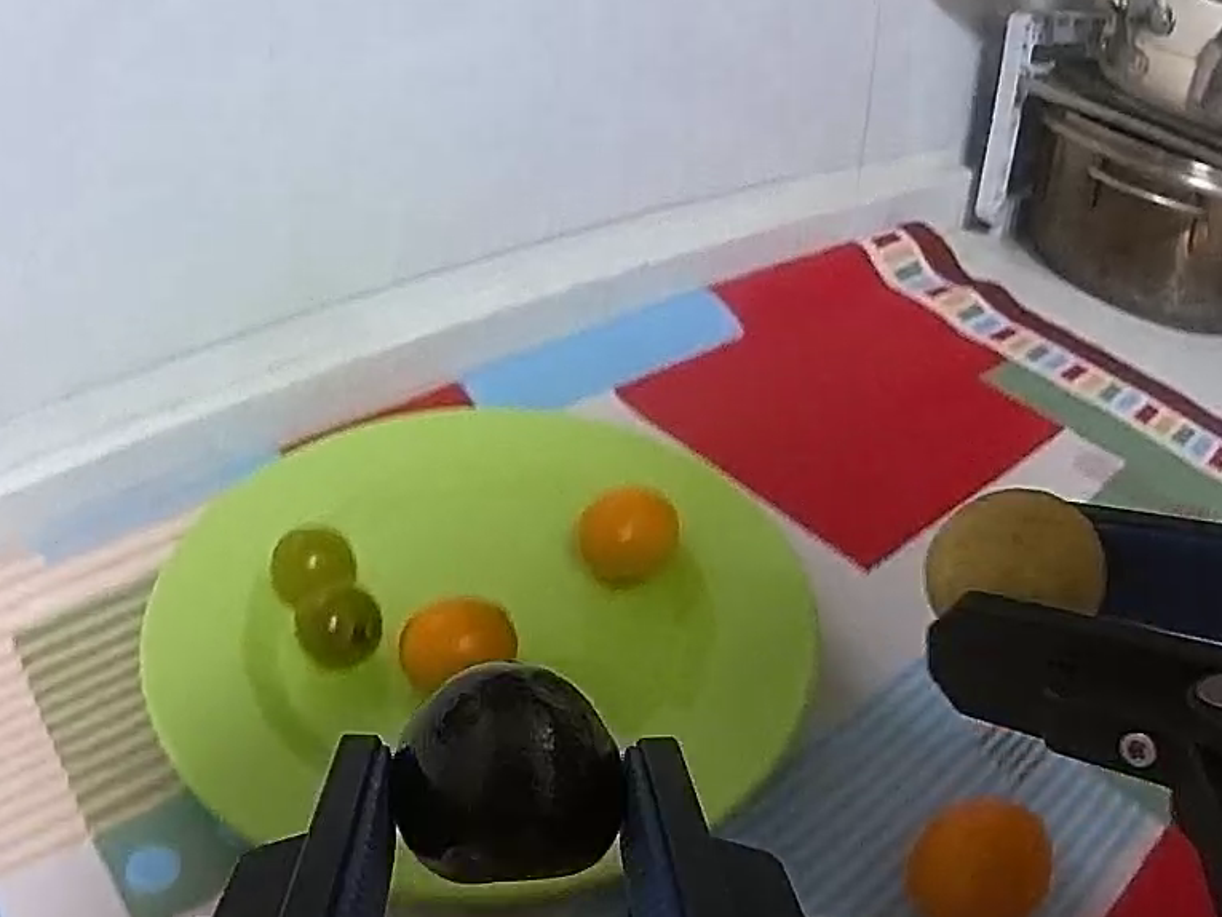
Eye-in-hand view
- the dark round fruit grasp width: 27 millimeters
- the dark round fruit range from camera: 106 millimeters
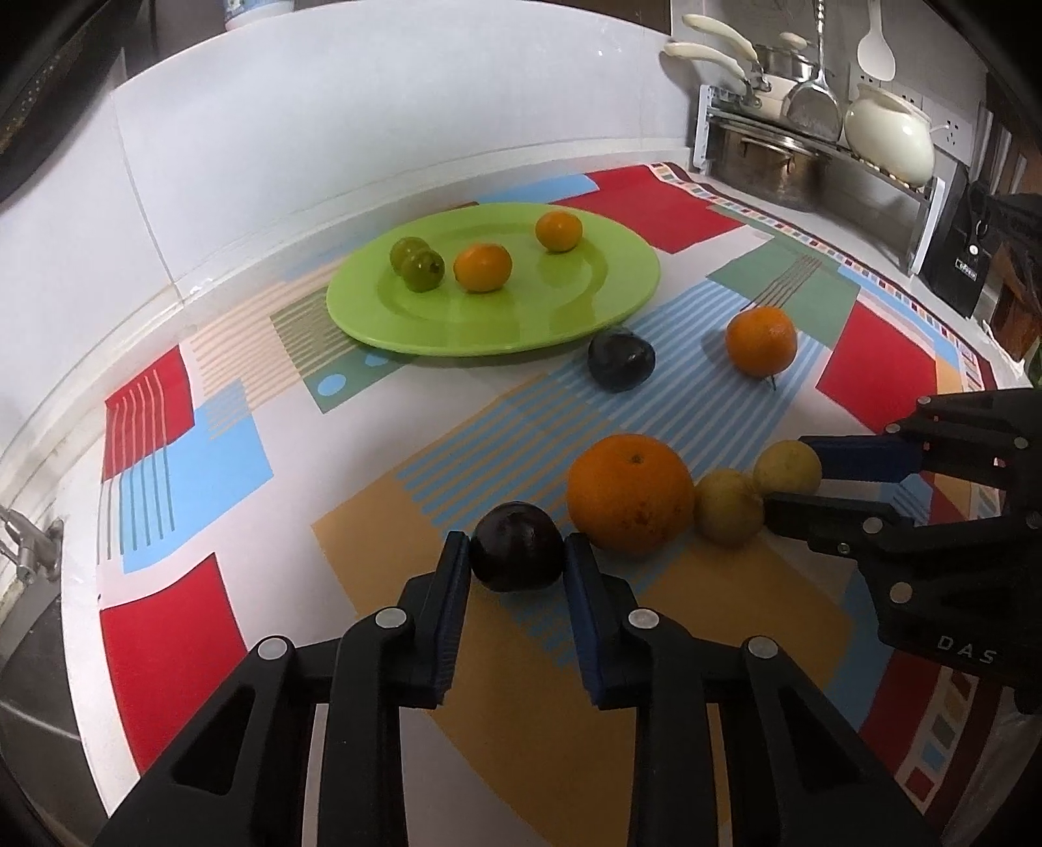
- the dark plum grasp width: 27 millimeters
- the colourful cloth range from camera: 115 millimeters
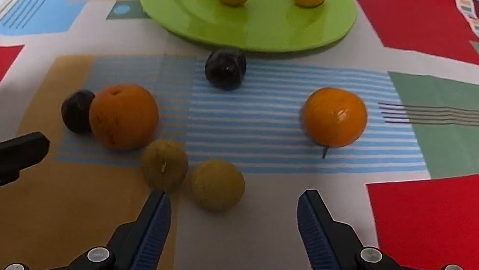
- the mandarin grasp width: 41 millimeters
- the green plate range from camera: 250 millimeters
